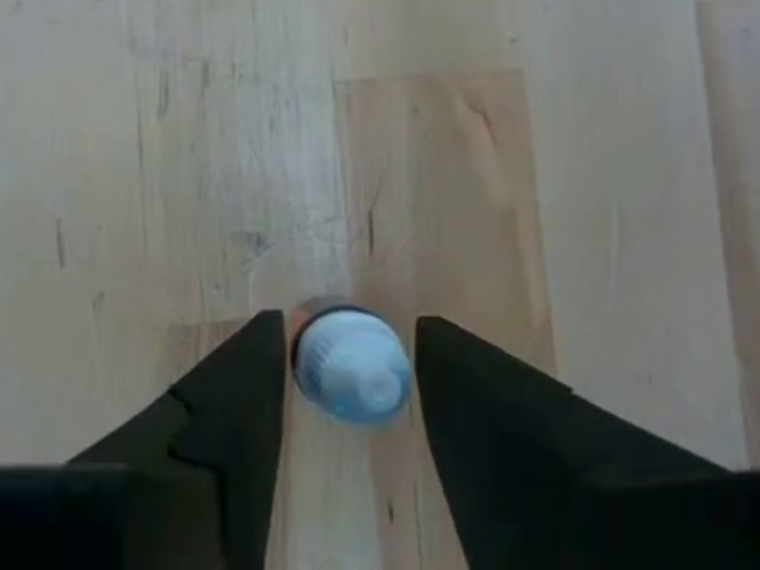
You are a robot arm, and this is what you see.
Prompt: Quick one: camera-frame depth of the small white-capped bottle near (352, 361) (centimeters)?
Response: 9.4

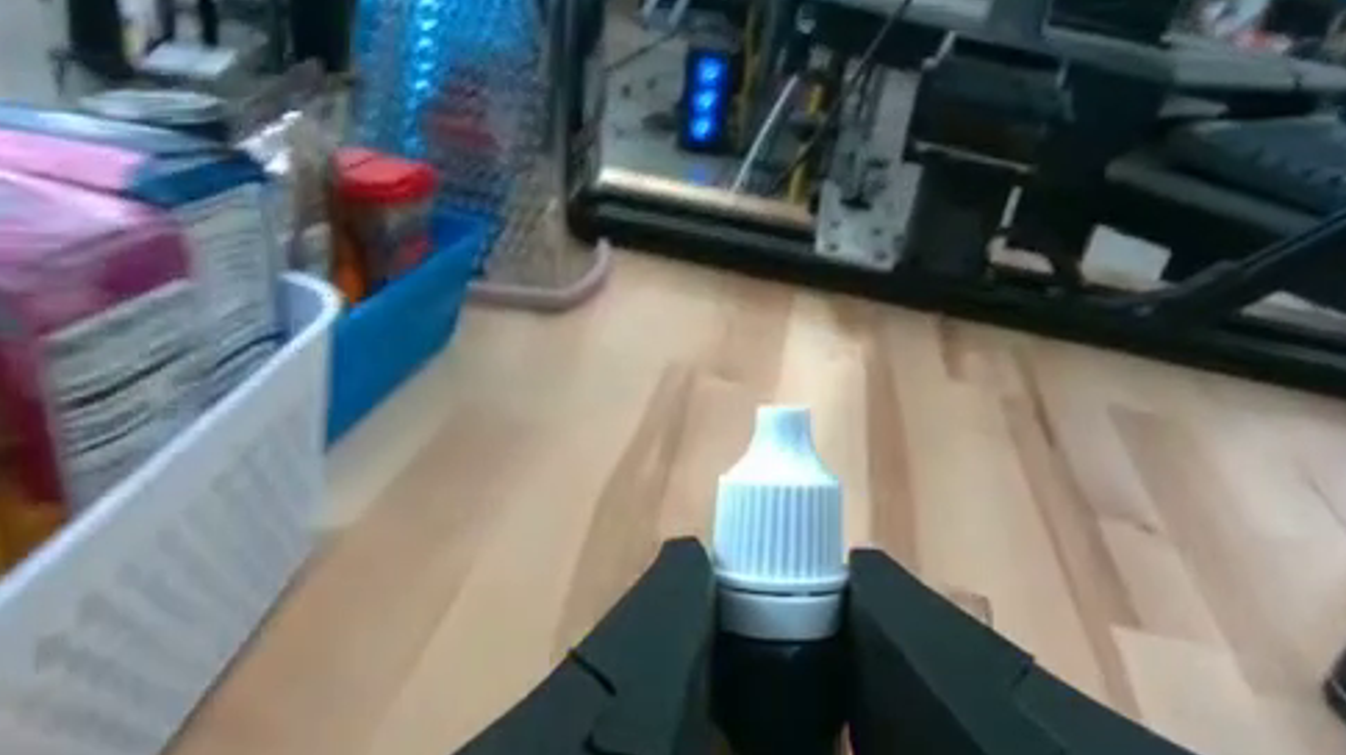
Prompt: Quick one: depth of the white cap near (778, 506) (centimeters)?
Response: 9.8

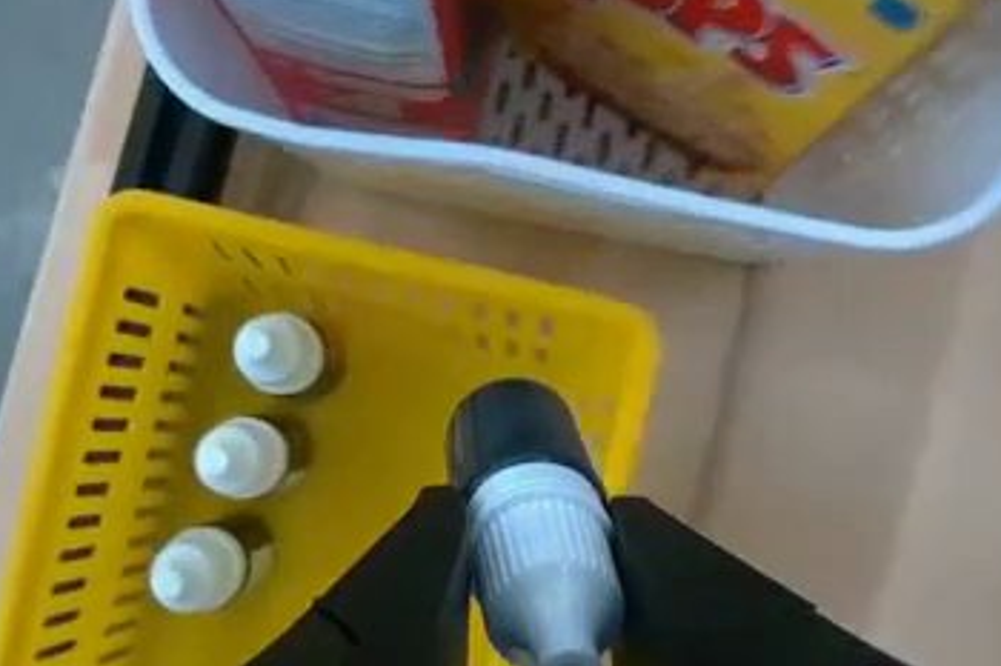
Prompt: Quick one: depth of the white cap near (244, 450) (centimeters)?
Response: 19.3

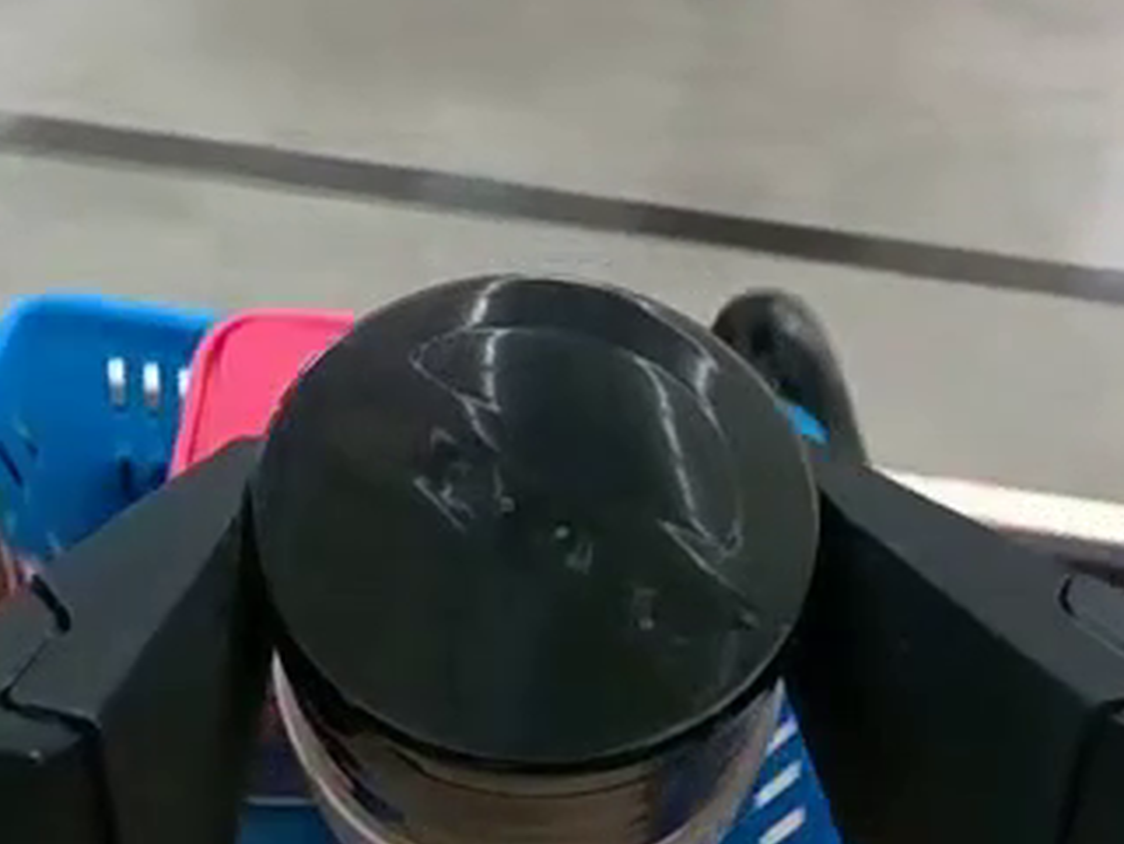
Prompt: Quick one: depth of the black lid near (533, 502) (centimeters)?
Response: 8.7

